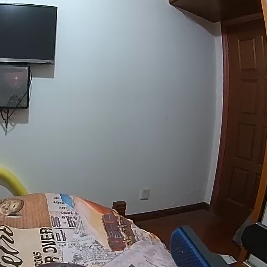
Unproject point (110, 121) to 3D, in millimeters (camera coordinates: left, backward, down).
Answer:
(178, -1871, -94)

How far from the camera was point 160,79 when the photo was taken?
6.854 feet

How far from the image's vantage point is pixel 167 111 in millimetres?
2166

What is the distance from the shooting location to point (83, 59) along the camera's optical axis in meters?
1.71

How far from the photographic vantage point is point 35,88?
5.072 feet

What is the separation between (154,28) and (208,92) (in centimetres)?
86.6

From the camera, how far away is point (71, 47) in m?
1.66

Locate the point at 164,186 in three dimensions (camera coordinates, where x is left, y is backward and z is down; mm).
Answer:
(-306, -2256, 491)

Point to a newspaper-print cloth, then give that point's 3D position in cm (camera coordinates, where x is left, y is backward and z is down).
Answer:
(31,243), at (28.3, -59.6, 31.9)

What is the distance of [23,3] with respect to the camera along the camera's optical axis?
4.551 feet

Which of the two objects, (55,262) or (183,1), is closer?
(55,262)

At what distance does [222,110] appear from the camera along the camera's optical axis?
8.007 feet

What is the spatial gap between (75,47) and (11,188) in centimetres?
113.6

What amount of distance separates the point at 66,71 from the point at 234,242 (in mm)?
1967

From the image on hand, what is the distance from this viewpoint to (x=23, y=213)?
0.72m

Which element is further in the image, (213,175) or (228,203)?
(213,175)

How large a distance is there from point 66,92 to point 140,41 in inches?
30.98

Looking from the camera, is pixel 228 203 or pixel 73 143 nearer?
pixel 73 143
